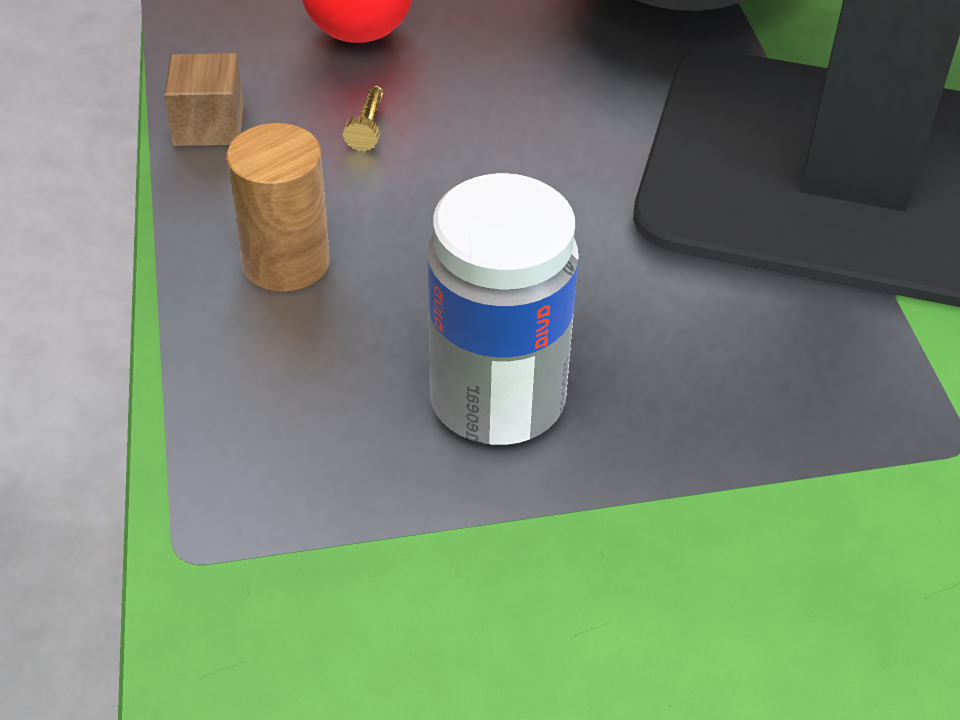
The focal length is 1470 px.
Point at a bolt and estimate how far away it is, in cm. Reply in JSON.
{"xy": [364, 124], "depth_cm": 79.1}
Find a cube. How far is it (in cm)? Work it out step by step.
Pixel: (204, 99)
Edges: (203, 54), (204, 145)
Apparent size = √((204 - 203)² + (145 - 54)²) = 91 px
Actual size ≈ 4.9 cm
Depth = focal length × actual size / apparent size = 1470 × 4.9 / 91 = 79.2 cm
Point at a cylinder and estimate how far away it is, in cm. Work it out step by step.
Pixel: (279, 206)
Edges: (269, 123), (293, 289)
Apparent size = √((293 - 269)² + (289 - 123)²) = 168 px
Actual size ≈ 8.2 cm
Depth = focal length × actual size / apparent size = 1470 × 8.2 / 168 = 71.7 cm
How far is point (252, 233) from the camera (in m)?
0.705
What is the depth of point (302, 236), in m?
0.707
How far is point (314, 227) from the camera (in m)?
0.710
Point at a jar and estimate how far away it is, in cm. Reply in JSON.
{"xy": [501, 307], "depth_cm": 59.3}
